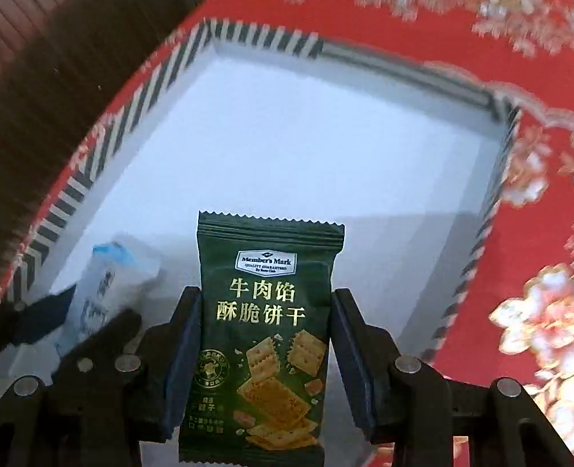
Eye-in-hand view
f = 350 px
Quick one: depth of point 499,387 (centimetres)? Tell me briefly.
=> Depth: 6.9 centimeters.
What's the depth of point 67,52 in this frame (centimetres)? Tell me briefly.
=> About 36.4 centimeters from the camera.
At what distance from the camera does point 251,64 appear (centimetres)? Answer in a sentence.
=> Its depth is about 24.0 centimeters.
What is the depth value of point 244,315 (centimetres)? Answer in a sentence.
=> That's 11.3 centimeters.
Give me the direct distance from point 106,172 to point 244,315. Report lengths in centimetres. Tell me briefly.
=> Just about 16.5 centimeters.
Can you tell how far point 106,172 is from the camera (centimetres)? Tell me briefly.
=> Approximately 21.7 centimeters.
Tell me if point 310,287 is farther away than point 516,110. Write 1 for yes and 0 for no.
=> 0
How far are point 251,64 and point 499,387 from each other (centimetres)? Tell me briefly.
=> Around 24.8 centimeters, point to point.
